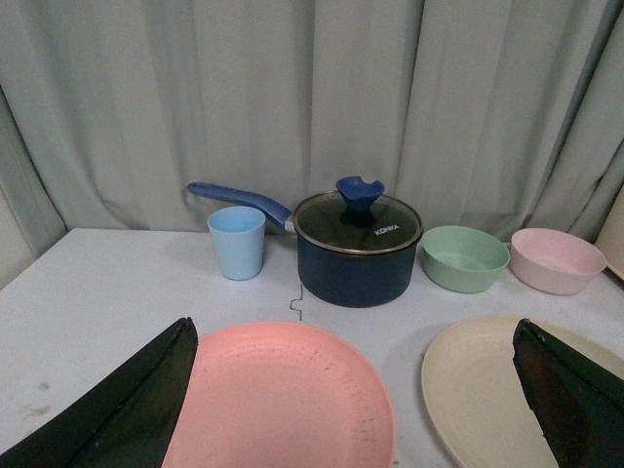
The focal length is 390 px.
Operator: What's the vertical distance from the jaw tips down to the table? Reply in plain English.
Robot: I'd estimate 10.4in.
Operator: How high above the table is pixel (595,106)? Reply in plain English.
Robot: It's 9.1in up.
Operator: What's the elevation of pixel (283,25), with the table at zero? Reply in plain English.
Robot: Its height is 12.4in.
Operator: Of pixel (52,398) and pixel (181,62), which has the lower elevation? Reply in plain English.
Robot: It's pixel (52,398).
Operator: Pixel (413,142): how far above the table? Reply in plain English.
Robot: It's 7.0in up.
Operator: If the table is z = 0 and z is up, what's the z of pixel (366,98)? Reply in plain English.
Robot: It's 9.2in up.
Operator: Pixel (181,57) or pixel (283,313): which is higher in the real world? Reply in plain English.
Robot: Pixel (181,57) is higher.
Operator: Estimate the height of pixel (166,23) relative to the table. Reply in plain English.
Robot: Its height is 12.5in.
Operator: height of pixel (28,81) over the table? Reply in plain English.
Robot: Its height is 9.8in.
